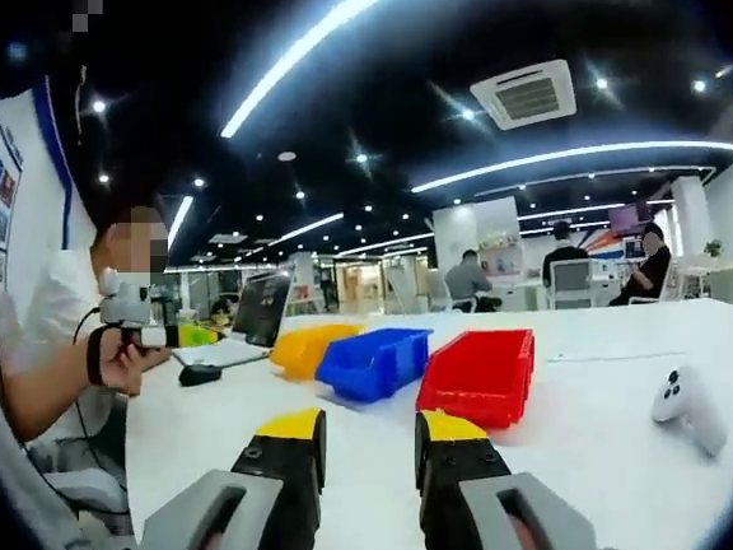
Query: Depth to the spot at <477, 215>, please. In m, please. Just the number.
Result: 4.101
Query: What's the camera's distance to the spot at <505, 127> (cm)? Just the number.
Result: 227.3
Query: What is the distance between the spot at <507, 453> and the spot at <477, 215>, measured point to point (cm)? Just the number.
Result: 443.0
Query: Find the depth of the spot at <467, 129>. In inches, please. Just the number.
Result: 108.8
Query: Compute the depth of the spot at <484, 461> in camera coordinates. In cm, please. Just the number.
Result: 5.9
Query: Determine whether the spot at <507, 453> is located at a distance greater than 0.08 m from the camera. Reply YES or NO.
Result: YES
